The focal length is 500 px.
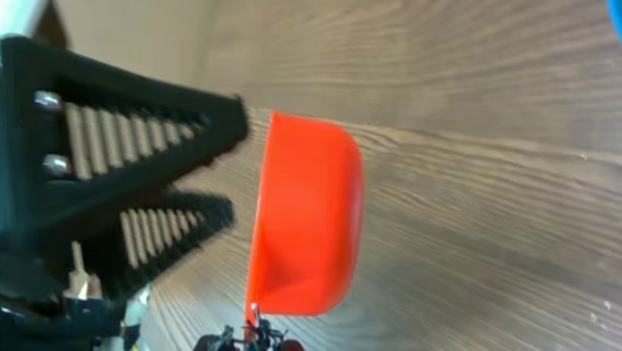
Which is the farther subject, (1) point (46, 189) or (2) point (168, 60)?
(2) point (168, 60)

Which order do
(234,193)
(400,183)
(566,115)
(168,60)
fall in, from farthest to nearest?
(168,60), (234,193), (400,183), (566,115)

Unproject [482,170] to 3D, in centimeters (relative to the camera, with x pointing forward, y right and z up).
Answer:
(36.9, 12.2, 0.4)

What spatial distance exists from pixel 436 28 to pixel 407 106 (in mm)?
69

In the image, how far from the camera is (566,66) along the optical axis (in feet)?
1.100

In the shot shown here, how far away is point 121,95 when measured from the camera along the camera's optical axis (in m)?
0.153

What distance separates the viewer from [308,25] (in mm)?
590

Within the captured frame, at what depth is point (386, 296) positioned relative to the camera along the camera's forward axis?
417mm

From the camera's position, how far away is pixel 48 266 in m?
0.144

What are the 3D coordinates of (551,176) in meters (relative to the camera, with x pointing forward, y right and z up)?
(0.329, 0.152, -0.001)

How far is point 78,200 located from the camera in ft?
0.422

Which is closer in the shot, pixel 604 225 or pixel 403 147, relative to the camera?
pixel 604 225

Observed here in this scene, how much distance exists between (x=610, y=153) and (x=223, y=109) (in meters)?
0.247

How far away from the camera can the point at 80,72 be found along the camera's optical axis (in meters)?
0.146

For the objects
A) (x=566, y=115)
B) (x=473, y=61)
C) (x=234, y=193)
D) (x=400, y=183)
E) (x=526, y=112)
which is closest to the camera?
(x=566, y=115)

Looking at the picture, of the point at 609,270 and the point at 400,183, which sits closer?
the point at 609,270

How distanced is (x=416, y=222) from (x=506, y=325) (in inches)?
4.13

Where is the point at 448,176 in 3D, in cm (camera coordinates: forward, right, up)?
(39.1, 10.5, -0.1)

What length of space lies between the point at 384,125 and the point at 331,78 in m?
0.109

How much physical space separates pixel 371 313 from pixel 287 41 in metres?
0.355

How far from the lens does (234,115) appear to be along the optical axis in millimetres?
164

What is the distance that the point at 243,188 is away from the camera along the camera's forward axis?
2.101ft

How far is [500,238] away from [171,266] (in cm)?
22.5
